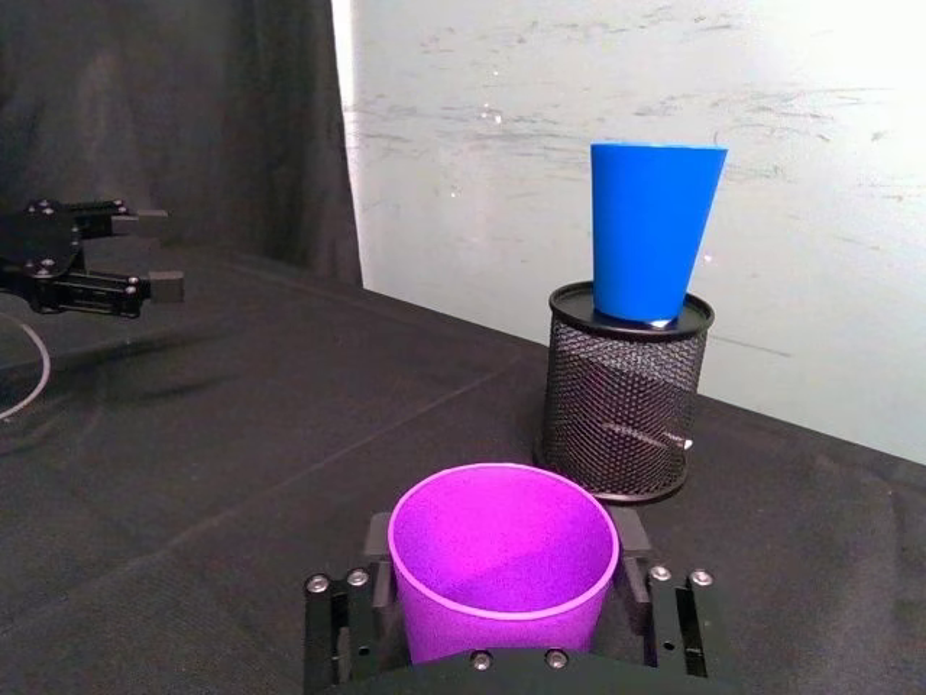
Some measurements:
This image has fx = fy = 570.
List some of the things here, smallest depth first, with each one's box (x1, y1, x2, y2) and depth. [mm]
- blue plastic cup: [592, 142, 726, 323], 255 mm
- black mesh pen holder: [535, 282, 713, 504], 282 mm

